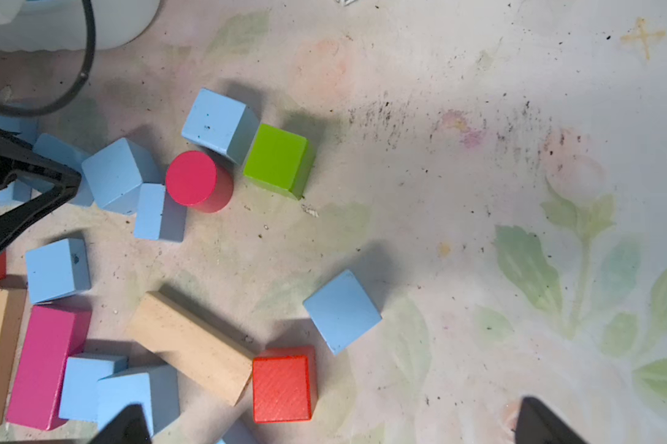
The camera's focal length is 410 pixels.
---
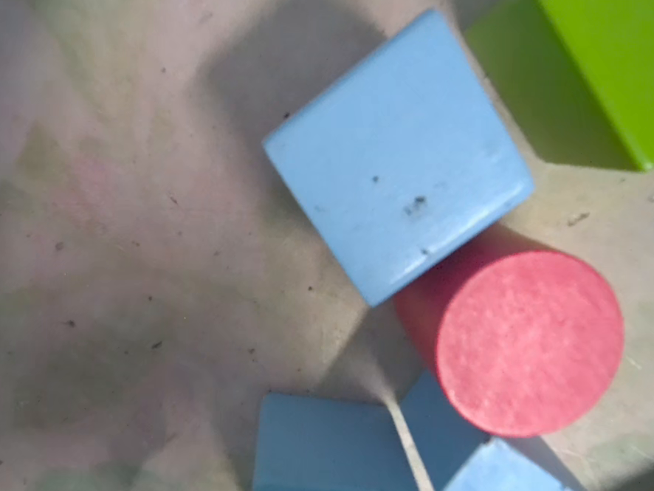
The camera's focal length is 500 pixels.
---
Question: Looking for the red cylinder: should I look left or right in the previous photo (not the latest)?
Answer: left

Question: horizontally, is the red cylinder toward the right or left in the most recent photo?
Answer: right

